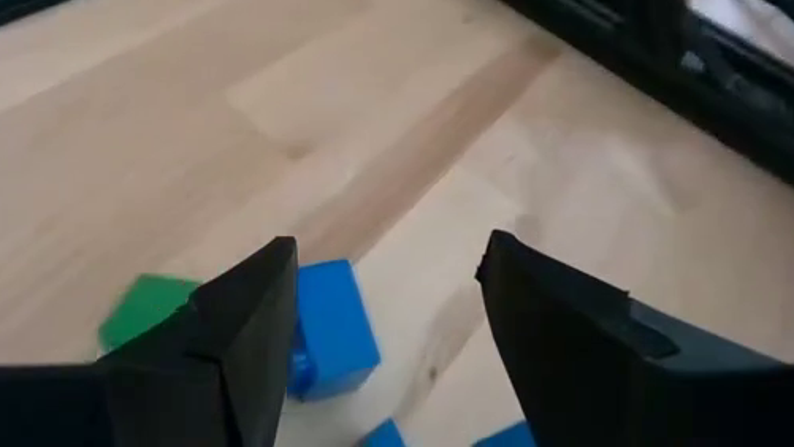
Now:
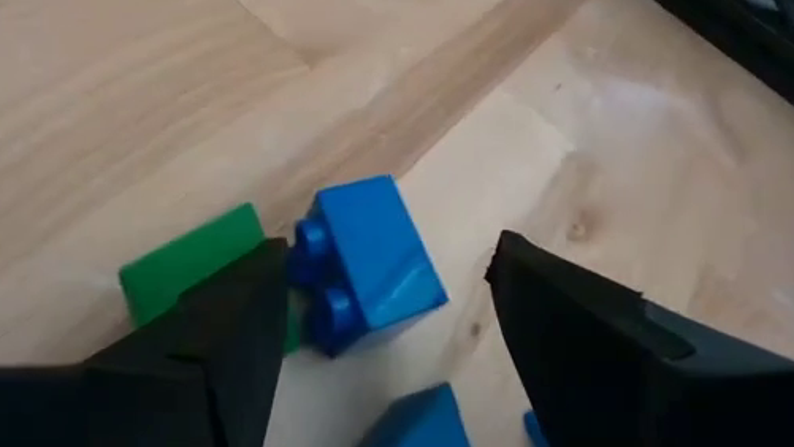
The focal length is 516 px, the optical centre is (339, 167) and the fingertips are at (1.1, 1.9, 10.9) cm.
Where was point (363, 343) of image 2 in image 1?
[325, 391]
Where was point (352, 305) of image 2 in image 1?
[308, 360]
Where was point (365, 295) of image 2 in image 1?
[319, 354]
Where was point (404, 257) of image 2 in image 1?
[352, 327]
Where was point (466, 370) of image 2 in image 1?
[422, 409]
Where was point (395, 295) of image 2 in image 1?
[343, 354]
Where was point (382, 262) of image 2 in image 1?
[334, 330]
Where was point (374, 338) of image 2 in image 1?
[334, 388]
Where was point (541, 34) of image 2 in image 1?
[494, 112]
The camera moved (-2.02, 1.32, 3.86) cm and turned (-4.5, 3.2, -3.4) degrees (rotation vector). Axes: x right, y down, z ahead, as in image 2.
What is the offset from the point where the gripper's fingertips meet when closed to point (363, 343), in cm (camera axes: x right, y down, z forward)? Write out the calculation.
In image 1: (325, 391)
Lens distortion: small
With the camera's turn undone = (325, 391) rotated by (4.5, -3.2, 3.4) degrees = (285, 343)
Disparity in x = 285 − 363 = -78 px
Pixels from centre = 285 − 339 = -54 px
Depth = (focal length × move right − pixels from centre × move ahead) ÷ disparity = (516 × (-2.02) − (-54) × 3.86) ÷ (-78) = (-1042.32 − (-208.44)) ÷ (-78) = -833.88 ÷ (-78) = 10.7 cm
Right of the camera = (x − centre x) × depth ÷ focal length = (363 − 339) × 10.7 ÷ 516 = 0.5 cm
Down from the camera = (y − centre y) × depth ÷ focal length = (343 − 167) × 10.7 ÷ 516 = 3.6 cm
Offset = (right, down, depth) − fingertips = (0.5, 3.6, 10.7) − (1.1, 1.9, 10.9) = (-0.6, 1.7, -0.2) cm
Is that point where the fingertips would close? maybe
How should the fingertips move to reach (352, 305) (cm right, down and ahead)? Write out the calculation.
In image 1: (308, 360)
Lens distortion: small
With the camera's turn undone = (308, 360) rotated by (4.5, -3.2, 3.4) degrees = (270, 313)
Disparity in x = 270 − 352 = -82 px
Pixels from centre = 270 − 339 = -69 px
Depth = (focal length × move right − pixels from centre × move ahead) ÷ disparity = (516 × (-2.02) − (-69) × 3.86) ÷ (-82) = (-1042.32 − (-266.34)) ÷ (-82) = -775.98 ÷ (-82) = 9.5 cm
Right of the camera = (x − centre x) × depth ÷ focal length = (352 − 339) × 9.5 ÷ 516 = 0.2 cm
Down from the camera = (y − centre y) × depth ÷ focal length = (305 − 167) × 9.5 ÷ 516 = 2.5 cm
Offset = (right, down, depth) − fingertips = (0.2, 2.5, 9.5) − (1.1, 1.9, 10.9) = (-0.9, 0.6, -1.4) cm
Is that point where the fingertips would close? yes
